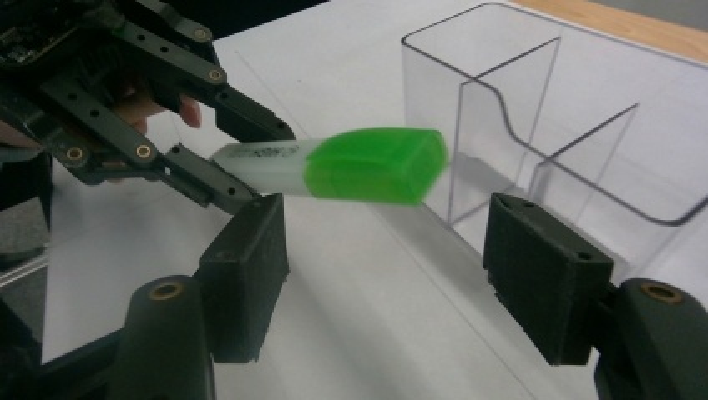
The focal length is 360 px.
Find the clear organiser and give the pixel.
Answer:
[575,117]

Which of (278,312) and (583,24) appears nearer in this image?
(278,312)

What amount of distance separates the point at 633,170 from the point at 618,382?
15.2 centimetres

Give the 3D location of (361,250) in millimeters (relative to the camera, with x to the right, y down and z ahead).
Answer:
(5, 29, 211)

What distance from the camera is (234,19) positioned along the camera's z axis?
2.406ft

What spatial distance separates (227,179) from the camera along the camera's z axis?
143 millimetres

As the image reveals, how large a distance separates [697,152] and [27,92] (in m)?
0.266

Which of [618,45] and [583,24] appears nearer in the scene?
[618,45]

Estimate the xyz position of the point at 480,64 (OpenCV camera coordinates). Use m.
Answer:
(0.071, -0.076, 0.200)

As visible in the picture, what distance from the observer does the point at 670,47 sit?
349mm

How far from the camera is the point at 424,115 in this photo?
182 millimetres

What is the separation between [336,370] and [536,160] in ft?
0.410

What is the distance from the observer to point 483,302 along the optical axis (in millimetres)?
180

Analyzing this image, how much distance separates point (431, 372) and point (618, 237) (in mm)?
94

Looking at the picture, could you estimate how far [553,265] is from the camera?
0.072 metres

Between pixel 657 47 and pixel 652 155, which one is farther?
pixel 657 47

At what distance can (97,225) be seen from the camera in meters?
0.254

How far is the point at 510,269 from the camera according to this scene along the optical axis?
0.286 feet
